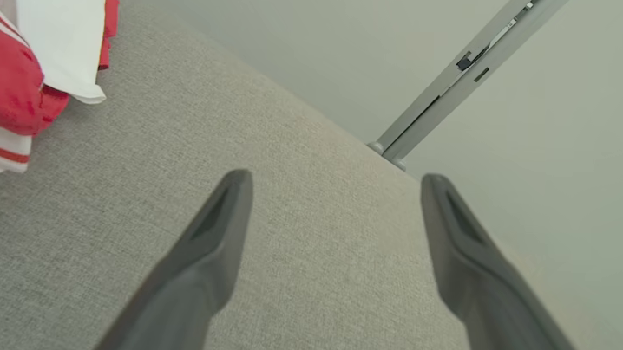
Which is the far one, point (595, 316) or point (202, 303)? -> point (595, 316)
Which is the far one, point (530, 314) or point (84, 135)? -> point (84, 135)
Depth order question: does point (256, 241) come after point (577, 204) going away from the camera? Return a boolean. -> false
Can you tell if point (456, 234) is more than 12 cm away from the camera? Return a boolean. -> false
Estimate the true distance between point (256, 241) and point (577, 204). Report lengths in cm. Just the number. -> 92.5
